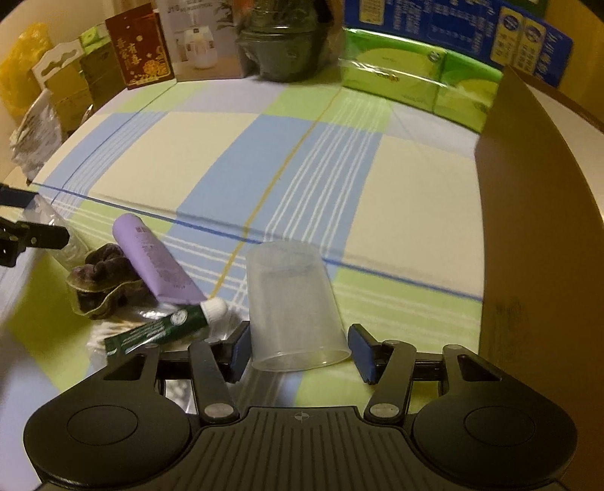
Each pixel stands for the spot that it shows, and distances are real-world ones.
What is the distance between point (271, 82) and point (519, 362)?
0.439 meters

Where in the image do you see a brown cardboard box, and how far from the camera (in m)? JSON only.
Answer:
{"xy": [535, 234], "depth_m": 0.119}

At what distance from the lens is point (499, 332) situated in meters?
0.138

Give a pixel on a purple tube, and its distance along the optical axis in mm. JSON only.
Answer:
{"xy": [158, 261], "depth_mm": 175}

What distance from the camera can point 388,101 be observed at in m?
0.325

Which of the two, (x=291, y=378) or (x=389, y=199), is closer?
(x=291, y=378)

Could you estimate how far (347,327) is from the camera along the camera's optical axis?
0.571 ft

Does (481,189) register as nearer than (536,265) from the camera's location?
No

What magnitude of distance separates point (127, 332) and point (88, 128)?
0.431 m

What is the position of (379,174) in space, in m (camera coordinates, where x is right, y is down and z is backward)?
(0.072, -0.080, -0.246)

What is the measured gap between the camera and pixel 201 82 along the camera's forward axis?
381 mm

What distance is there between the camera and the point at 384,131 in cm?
28.4

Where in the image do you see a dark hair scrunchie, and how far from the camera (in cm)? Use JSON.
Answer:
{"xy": [102, 279], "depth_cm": 14.7}

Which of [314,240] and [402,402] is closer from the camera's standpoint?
[402,402]

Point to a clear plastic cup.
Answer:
(294, 301)

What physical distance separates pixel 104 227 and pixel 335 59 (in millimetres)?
415

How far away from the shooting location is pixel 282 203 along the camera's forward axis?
23.0 cm

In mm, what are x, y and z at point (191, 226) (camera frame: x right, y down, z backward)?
(-90, -29, -222)

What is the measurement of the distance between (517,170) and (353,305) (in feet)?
0.517

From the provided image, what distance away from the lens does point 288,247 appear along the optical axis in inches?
6.63

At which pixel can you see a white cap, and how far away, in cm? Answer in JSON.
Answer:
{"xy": [215, 309], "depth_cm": 16.0}

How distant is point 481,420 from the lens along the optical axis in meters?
0.047

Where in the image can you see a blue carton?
[453,26]
